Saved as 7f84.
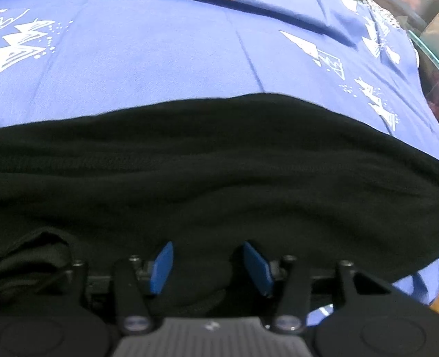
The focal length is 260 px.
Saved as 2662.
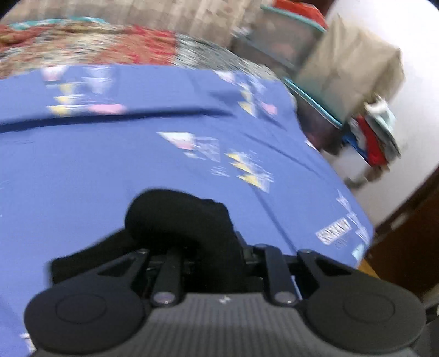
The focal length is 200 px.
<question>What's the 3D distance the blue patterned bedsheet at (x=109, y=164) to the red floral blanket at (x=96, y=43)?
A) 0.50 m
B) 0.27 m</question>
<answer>A)</answer>
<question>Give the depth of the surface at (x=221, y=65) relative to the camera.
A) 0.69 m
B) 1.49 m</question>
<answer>A)</answer>
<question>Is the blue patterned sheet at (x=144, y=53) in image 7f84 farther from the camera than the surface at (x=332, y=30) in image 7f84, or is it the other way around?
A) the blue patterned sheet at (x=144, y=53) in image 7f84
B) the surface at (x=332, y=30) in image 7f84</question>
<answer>B)</answer>
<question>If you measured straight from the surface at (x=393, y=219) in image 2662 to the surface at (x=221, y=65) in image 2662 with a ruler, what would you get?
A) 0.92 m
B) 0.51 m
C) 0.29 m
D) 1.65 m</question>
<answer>D)</answer>
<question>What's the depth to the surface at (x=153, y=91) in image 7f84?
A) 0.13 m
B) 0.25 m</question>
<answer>B)</answer>
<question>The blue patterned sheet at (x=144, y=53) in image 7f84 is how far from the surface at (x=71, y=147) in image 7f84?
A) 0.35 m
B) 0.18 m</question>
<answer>B)</answer>
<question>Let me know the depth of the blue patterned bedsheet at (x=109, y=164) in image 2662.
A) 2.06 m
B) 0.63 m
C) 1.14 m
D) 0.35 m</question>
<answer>D)</answer>
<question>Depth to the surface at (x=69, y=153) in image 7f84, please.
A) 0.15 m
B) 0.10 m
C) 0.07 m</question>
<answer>A)</answer>
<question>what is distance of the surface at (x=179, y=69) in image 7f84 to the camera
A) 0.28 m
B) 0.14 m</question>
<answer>A)</answer>
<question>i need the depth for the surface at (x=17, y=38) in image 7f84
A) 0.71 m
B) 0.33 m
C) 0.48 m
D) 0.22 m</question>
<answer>D)</answer>
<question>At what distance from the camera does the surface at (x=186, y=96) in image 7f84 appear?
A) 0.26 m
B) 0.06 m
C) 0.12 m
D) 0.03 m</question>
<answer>A)</answer>
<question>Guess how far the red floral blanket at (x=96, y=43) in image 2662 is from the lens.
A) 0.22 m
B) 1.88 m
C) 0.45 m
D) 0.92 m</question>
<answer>C)</answer>
